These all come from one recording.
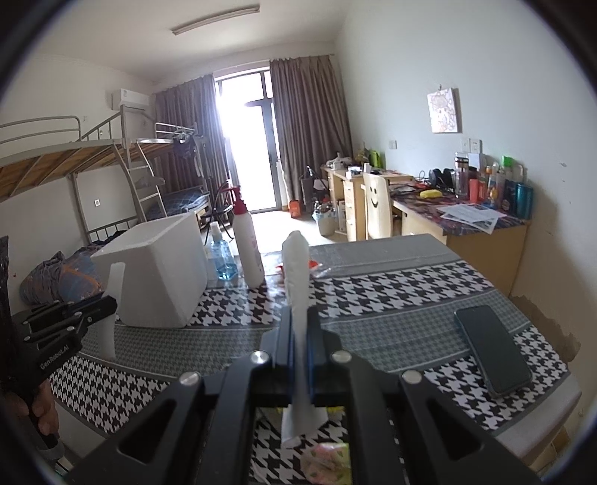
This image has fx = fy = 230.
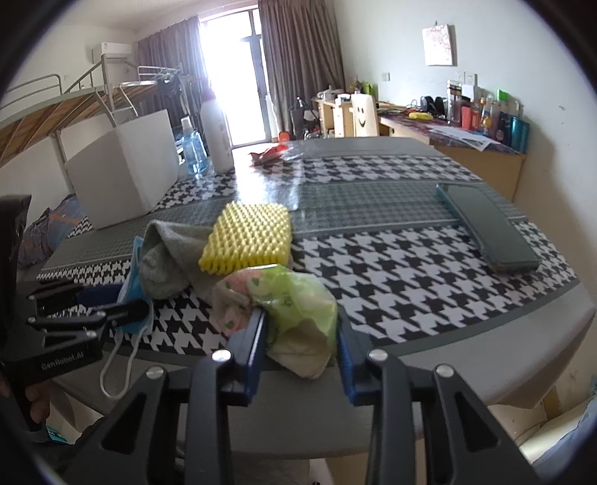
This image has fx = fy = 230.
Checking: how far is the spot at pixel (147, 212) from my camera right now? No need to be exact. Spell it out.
Thirty-two centimetres
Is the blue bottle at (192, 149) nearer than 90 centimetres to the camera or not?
Yes
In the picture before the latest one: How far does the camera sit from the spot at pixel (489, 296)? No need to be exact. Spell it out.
Thirty-one centimetres
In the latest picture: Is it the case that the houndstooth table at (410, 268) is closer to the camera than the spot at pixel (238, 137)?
Yes
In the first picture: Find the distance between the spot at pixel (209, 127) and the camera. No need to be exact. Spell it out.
Three hundred twenty-two centimetres
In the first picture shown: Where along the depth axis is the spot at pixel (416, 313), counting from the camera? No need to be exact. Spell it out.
Thirty-two centimetres
